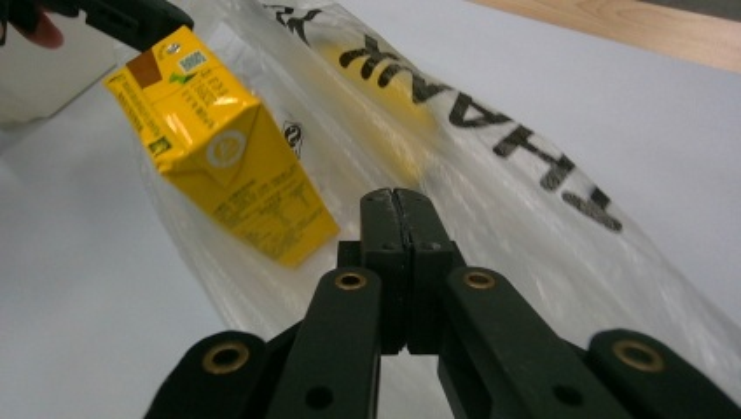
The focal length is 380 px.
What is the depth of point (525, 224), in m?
0.17
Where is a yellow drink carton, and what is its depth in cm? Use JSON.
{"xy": [217, 147], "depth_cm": 12.7}
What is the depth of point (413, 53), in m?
0.28
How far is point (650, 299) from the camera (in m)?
0.17
